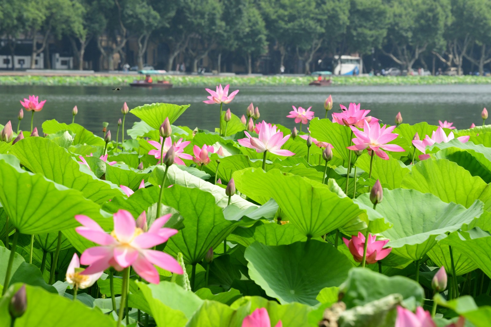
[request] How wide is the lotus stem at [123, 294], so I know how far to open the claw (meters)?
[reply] About 0.01 m.
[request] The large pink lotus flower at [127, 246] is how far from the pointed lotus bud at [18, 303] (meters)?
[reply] About 0.25 m.
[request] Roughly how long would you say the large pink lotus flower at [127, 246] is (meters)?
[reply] About 0.22 m.
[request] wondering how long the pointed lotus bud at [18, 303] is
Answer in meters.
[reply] About 0.08 m.
